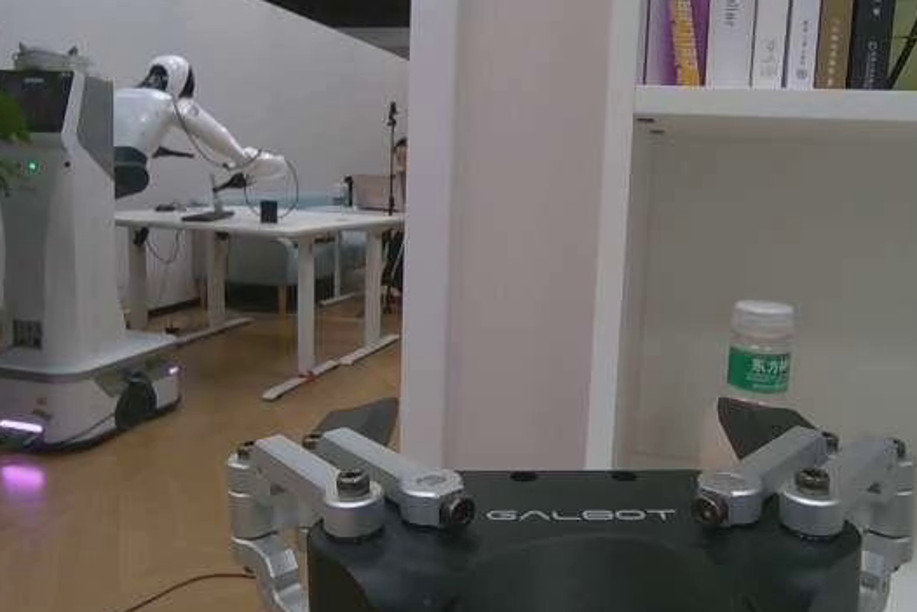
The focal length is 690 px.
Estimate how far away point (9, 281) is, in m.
2.292
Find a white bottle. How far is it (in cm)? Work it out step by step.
Location: (759, 361)
Endpoints: (724, 380), (786, 396)
Size in the image = √((786 - 724)² + (396 - 380)²) = 64 px
Actual size ≈ 4.2 cm
Depth = focal length · actual size / size in the image = 690 · 4.2 / 64 = 45.3 cm
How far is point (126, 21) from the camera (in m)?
3.968
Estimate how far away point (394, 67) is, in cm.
684.0
